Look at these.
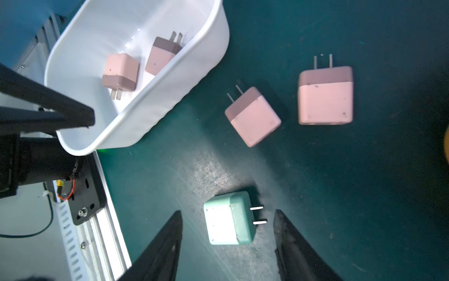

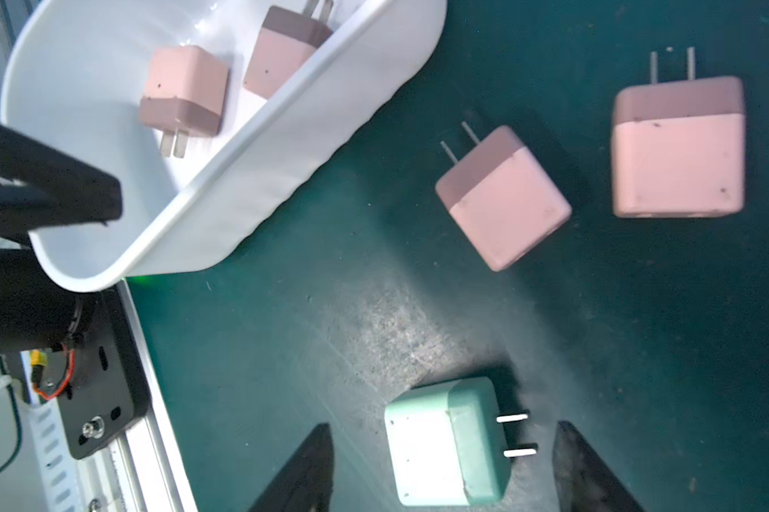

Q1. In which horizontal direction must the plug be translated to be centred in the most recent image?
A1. left

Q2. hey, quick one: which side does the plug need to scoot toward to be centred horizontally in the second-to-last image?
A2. left

